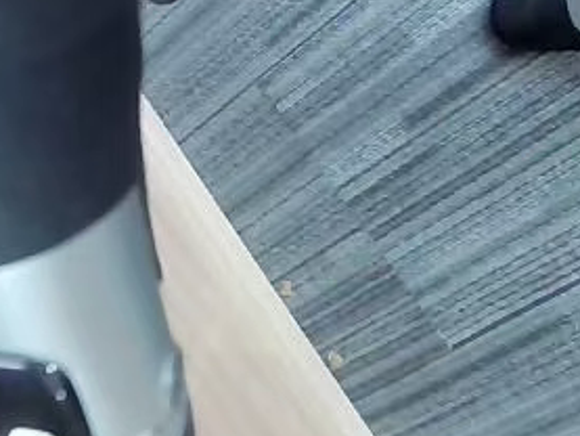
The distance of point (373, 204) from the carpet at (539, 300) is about 0.164 m.
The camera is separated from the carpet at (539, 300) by 0.630 m.
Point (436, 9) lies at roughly 0.592 m from the camera.
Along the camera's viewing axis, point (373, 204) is 0.650 m out.
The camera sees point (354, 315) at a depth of 0.682 m.
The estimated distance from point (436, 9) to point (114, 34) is 0.585 m.
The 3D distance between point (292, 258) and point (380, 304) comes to 0.097 m.
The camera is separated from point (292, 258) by 0.687 m.
